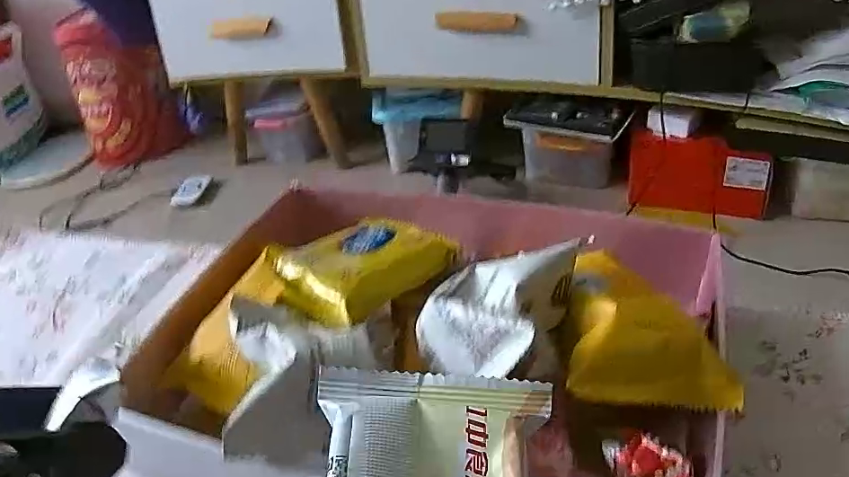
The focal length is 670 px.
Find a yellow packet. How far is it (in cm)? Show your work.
Pixel: (351, 271)
Edges: (284, 301), (445, 239)
Size in the image = √((445 − 284)² + (301 − 239)²) = 173 px
Real size ≈ 8.1 cm
Depth = focal length × real size / size in the image = 670 × 8.1 / 173 = 31.4 cm
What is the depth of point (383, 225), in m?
0.330
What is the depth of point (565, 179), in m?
1.075
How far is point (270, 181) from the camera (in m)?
1.187
